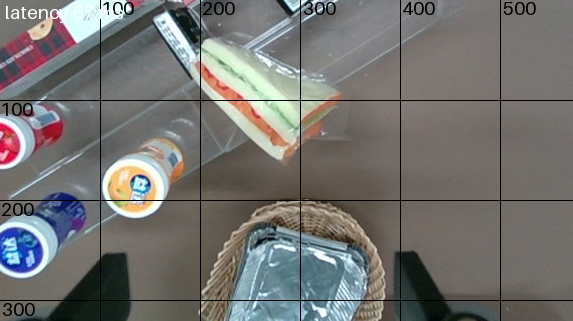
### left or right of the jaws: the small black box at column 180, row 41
left

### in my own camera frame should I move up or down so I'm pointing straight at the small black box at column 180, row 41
up

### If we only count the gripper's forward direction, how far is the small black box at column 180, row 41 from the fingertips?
approximately 32.1 cm

